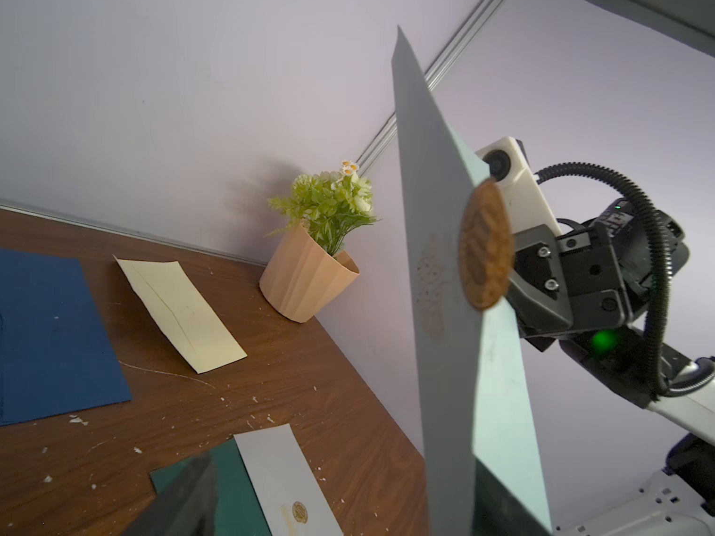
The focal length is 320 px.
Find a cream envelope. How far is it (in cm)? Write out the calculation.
Pixel: (182, 308)
Endpoints: (142, 260), (221, 366)
Size in the image = sqrt((221 - 142)**2 + (366 - 260)**2) = 132 px
Actual size ~ 20.9 cm
Distance = focal length * actual size / size in the image = 320 * 20.9 / 132 = 50.7 cm
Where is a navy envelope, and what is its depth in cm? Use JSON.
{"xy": [25, 333], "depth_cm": 31.6}
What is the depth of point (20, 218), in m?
0.420
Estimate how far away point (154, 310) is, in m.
0.452
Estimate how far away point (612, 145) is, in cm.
60.6
